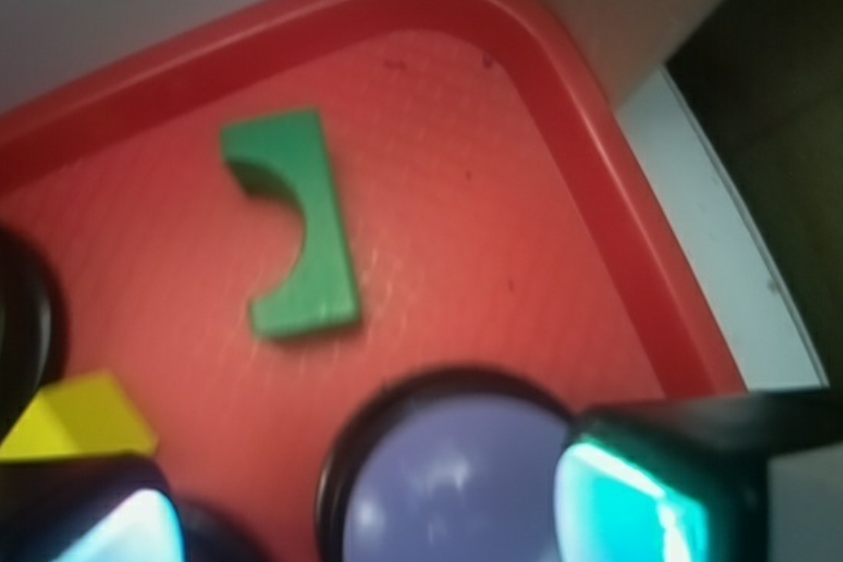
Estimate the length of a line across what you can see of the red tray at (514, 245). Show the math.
Physical size ~ 17.7 cm
Edges: (143, 410), (592, 81)
Size in the image = sqrt((592 - 143)**2 + (410 - 81)**2) = 557 px
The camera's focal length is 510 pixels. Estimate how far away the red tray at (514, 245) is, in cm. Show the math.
Distance = focal length * physical size / size in the image = 510 * 17.7 / 557 = 16.2 cm
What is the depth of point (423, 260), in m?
0.165
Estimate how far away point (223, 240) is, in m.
0.166
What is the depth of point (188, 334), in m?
0.161
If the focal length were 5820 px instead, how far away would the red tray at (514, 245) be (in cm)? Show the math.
Distance = focal length * physical size / size in the image = 5820 * 17.7 / 557 = 184.9 cm
